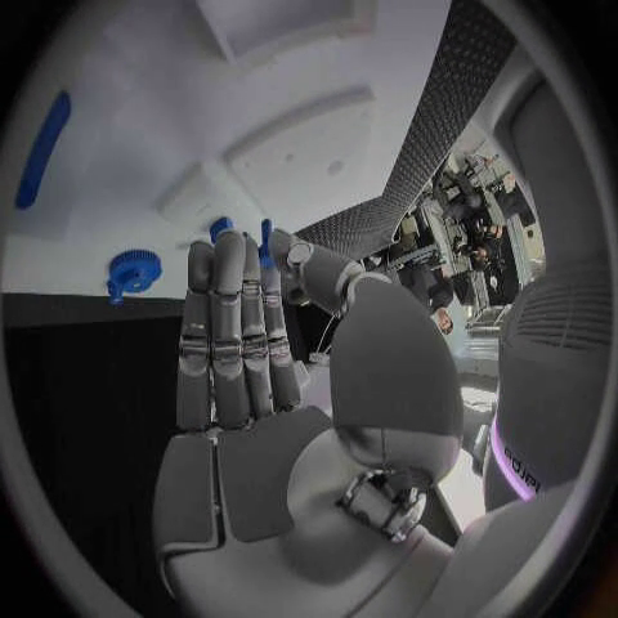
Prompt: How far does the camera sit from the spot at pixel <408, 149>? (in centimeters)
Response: About 15.1cm from the camera.

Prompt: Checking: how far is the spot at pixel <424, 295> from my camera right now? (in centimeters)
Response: 113.0cm or so.

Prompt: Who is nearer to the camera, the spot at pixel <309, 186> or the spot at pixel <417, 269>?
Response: Should be the spot at pixel <309, 186>.

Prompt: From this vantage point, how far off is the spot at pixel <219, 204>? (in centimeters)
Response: The depth is 13.2cm.

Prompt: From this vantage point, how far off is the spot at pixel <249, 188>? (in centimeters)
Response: Looks like 13.1cm.

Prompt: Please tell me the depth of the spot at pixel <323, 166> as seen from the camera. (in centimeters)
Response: Roughly 14.0cm from the viewpoint.

